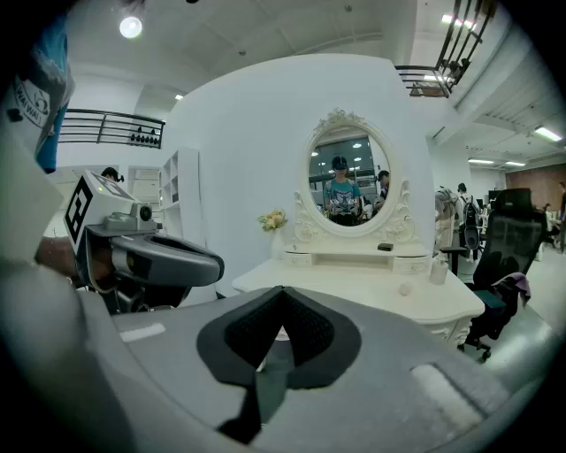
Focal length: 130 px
[request] Compute the depth of the surface at (x=221, y=121) in camera coordinates. (in cm)
[reply] 111.9 centimetres.
[request] In terms of distance to the camera, which is greater: the surface at (x=307, y=268) or the surface at (x=220, y=230)?
[reply] The surface at (x=220, y=230).
[request] camera-to-surface at (x=335, y=143) minus camera-to-surface at (x=401, y=234) (cm)?
[reply] 13.0 centimetres.
[request] how far away is the surface at (x=317, y=226) from the surface at (x=221, y=121)
(in cm)
[reply] 139.5 centimetres.
[request] How far does the camera sit from the surface at (x=243, y=131) (cm)?
[reply] 98.6 centimetres.
[request] depth from camera for the surface at (x=317, y=226)
(in cm)
[reply] 76.2 centimetres.
